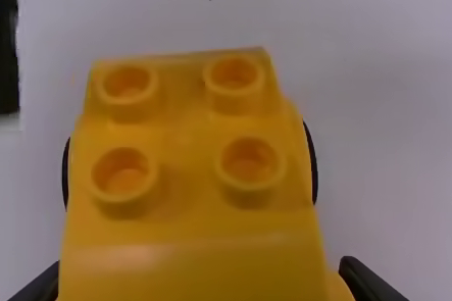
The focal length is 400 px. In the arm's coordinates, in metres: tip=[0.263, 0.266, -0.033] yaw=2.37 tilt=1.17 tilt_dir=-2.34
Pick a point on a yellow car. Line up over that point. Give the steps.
Yellow car: at (185, 161)
Going straight down, the gripper lands at: (209, 282)
Error right in the picture: about -0.003 m
Error up in the picture: about 0.004 m
Picture right, in the arm's axes = (cos(yaw), sin(yaw)) = (cos(2.37), sin(2.37)) = (-0.717, 0.697)
Picture up, in the arm's axes = (-sin(yaw), cos(yaw)) = (-0.697, -0.717)
Move = error right * picture right + error up * picture up = -0.003 * (-0.717, 0.697) + 0.004 * (-0.697, -0.717) = (-0.001, -0.005) m
Target = tip + move = (0.263, 0.266) + (-0.001, -0.005) = (0.262, 0.261) m
Distance to move = sqrt((-0.001)^2 + (-0.005)^2) = 0.005 m
Already lined up (within 0.02 m)? 0.005 < 0.02, so yes
